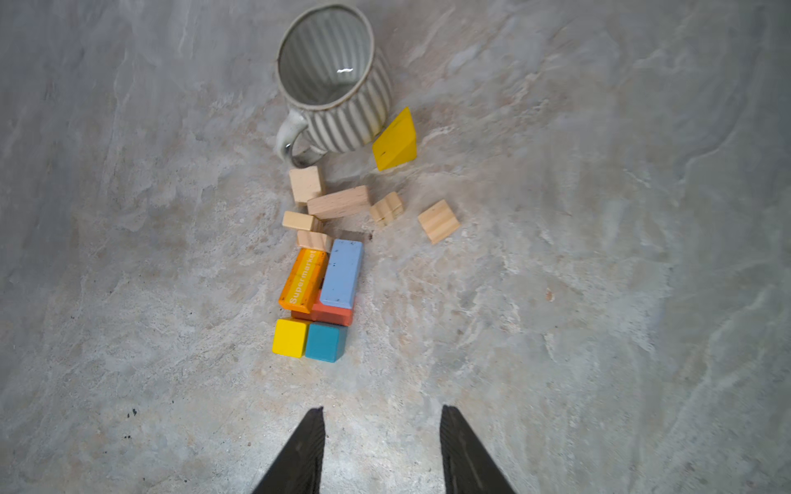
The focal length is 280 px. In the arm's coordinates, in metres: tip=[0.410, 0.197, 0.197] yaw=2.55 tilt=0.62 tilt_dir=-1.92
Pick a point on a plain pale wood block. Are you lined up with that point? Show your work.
Plain pale wood block: at (438, 220)
Spot straight below the gripper: (409, 347)
Gap right in the image ≈ 0.030 m
Gap up in the image ≈ 0.113 m
Image right, in the arm's axes = (cos(yaw), sin(yaw)) = (cos(2.55), sin(2.55)) = (-0.830, 0.558)
Image up, in the arm's axes = (-sin(yaw), cos(yaw)) = (-0.558, -0.830)
Move = gap right * image right + gap up * image up = 0.030 * (-0.830, 0.558) + 0.113 * (-0.558, -0.830) = (-0.088, -0.077) m
Goal = tip + move = (0.410, 0.197) + (-0.088, -0.077) = (0.322, 0.120) m
Distance to move = sqrt((-0.088)^2 + (-0.077)^2) = 0.117 m
Lined up (within 0.02 m)? 0.117 >= 0.02, so no
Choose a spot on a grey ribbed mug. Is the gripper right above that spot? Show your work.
Grey ribbed mug: at (333, 81)
Spot straight below the gripper: (409, 347)
Gap right in the image ≈ -0.066 m
Gap up in the image ≈ 0.242 m
Image right, in the arm's axes = (cos(yaw), sin(yaw)) = (cos(2.55), sin(2.55)) = (-0.830, 0.558)
Image up, in the arm's axes = (-sin(yaw), cos(yaw)) = (-0.558, -0.830)
Move = gap right * image right + gap up * image up = -0.066 * (-0.830, 0.558) + 0.242 * (-0.558, -0.830) = (-0.080, -0.238) m
Goal = tip + move = (0.410, 0.197) + (-0.080, -0.238) = (0.330, -0.041) m
Distance to move = sqrt((-0.080)^2 + (-0.238)^2) = 0.251 m
Lined up (within 0.02 m)? 0.251 >= 0.02, so no
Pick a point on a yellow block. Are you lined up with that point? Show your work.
Yellow block: at (396, 143)
Spot straight below the gripper: (409, 347)
Gap right in the image ≈ -0.007 m
Gap up in the image ≈ 0.182 m
Image right, in the arm's axes = (cos(yaw), sin(yaw)) = (cos(2.55), sin(2.55)) = (-0.830, 0.558)
Image up, in the arm's axes = (-sin(yaw), cos(yaw)) = (-0.558, -0.830)
Move = gap right * image right + gap up * image up = -0.007 * (-0.830, 0.558) + 0.182 * (-0.558, -0.830) = (-0.096, -0.155) m
Goal = tip + move = (0.410, 0.197) + (-0.096, -0.155) = (0.314, 0.042) m
Distance to move = sqrt((-0.096)^2 + (-0.155)^2) = 0.182 m
Lined up (within 0.02 m)? 0.182 >= 0.02, so no
